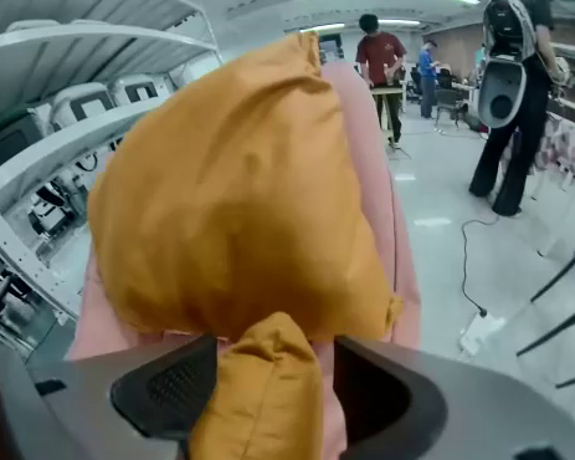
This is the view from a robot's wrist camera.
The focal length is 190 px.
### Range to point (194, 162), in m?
About 0.155 metres from the camera.

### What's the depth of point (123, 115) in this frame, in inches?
Approximately 20.7 inches.

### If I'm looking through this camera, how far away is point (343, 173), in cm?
The camera is 15.1 centimetres from point (343, 173).

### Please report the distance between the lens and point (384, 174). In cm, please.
19.2 centimetres or so.

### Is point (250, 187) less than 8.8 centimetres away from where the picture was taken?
No

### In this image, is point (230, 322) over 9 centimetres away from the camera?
Yes

